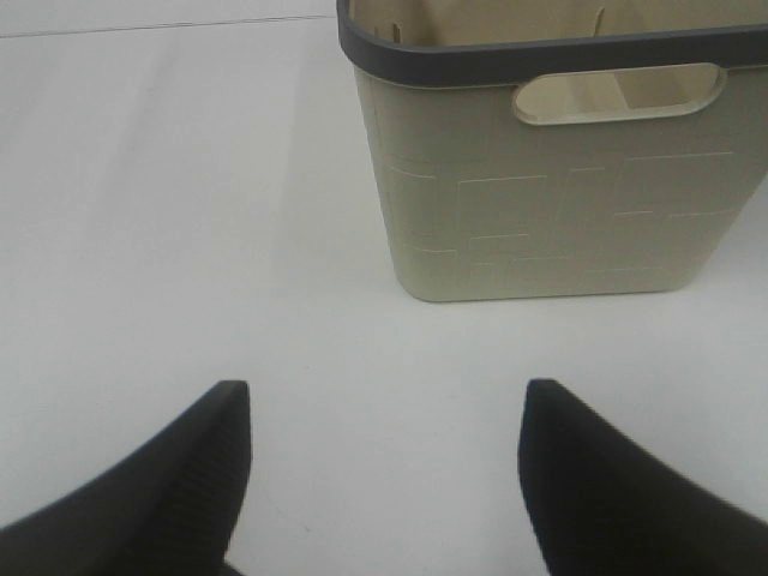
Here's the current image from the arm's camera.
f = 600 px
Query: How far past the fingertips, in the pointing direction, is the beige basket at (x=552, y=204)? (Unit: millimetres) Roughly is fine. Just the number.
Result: 216
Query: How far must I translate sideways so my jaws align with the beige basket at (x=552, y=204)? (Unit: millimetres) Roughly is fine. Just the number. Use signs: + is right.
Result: +96
